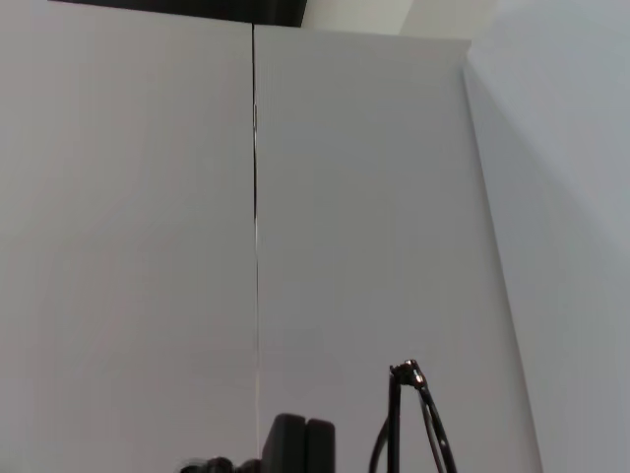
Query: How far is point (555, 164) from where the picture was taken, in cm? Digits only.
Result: 82.3
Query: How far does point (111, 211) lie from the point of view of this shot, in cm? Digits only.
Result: 84.2
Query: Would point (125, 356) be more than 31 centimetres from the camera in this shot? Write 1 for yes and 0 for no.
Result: 1
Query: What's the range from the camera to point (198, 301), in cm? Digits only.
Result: 81.8
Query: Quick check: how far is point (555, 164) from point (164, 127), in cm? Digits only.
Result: 57.0
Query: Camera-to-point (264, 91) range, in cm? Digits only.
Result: 97.2
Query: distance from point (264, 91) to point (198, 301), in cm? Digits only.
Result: 36.8
